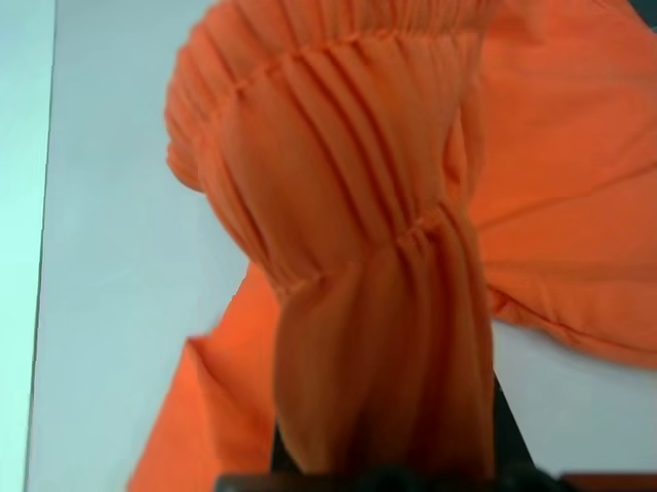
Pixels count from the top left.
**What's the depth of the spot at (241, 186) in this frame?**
It's 10.2 cm away.

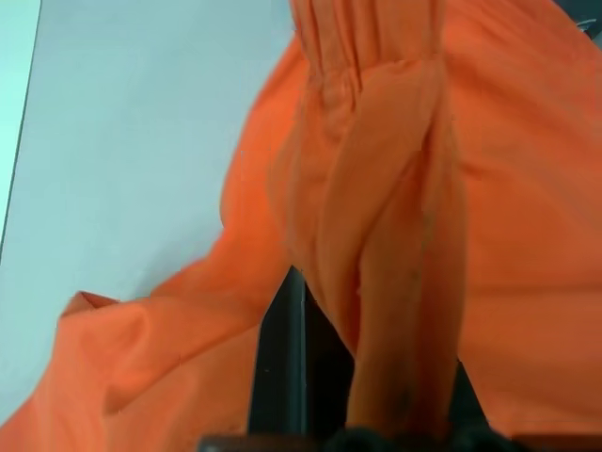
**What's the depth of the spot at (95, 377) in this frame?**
It's 12.5 cm away.

